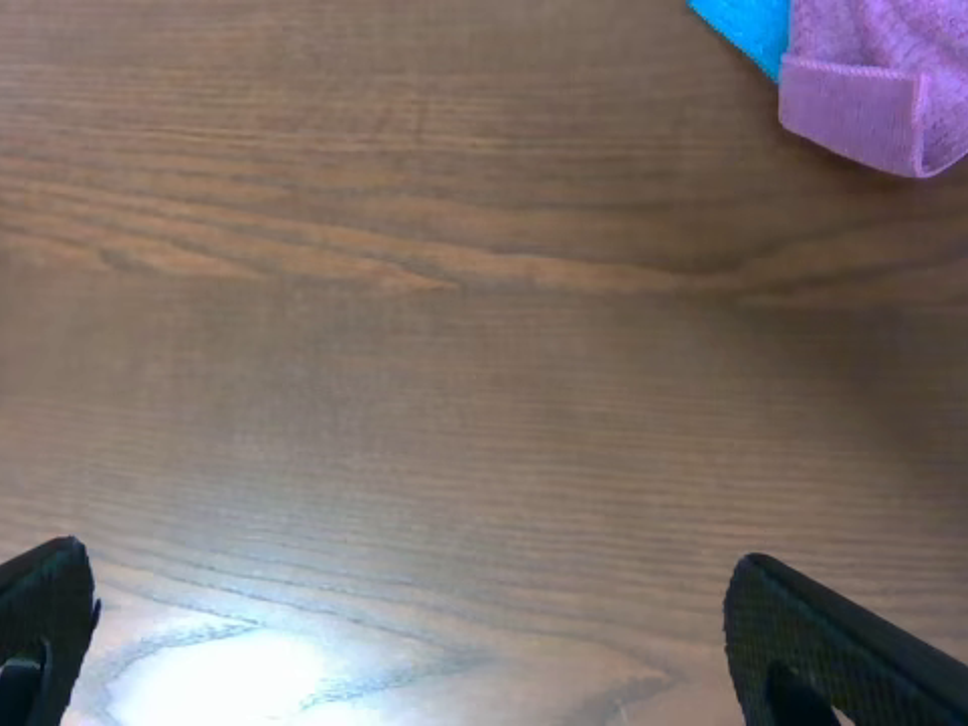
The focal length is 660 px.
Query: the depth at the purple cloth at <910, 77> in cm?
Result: 29.9
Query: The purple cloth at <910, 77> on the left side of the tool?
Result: no
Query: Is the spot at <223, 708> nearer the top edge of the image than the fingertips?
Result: no
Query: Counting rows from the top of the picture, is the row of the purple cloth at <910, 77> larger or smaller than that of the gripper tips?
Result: smaller
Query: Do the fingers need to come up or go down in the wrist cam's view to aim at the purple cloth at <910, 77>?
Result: up
